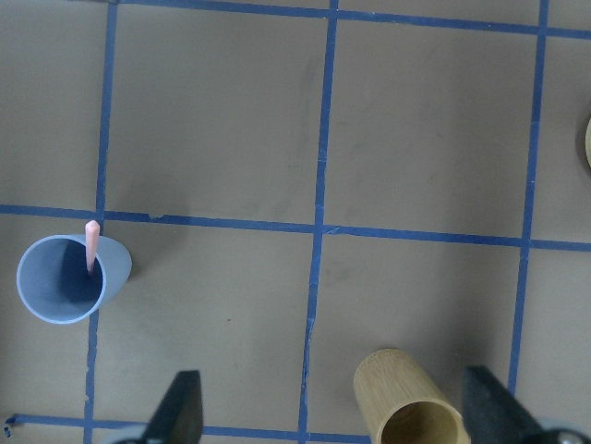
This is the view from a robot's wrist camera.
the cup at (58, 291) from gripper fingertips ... 36 cm
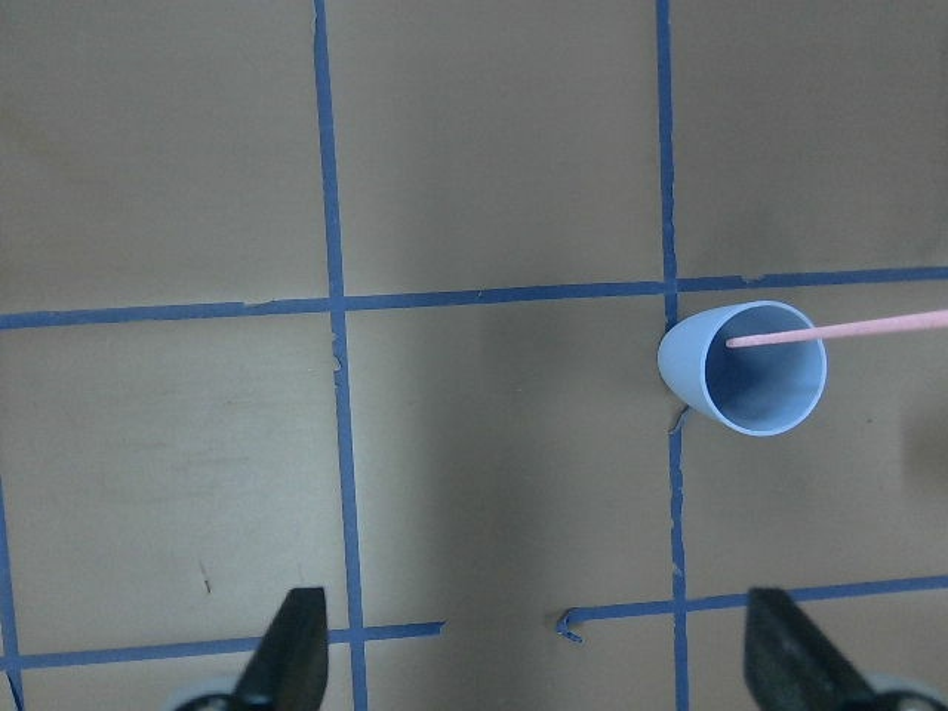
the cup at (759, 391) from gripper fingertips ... 34 cm
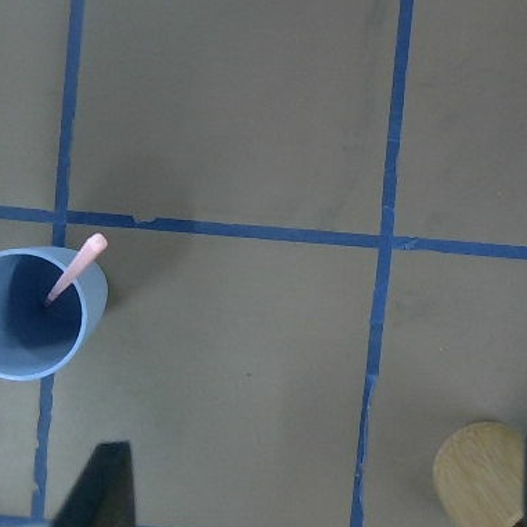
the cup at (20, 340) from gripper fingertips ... 33 cm
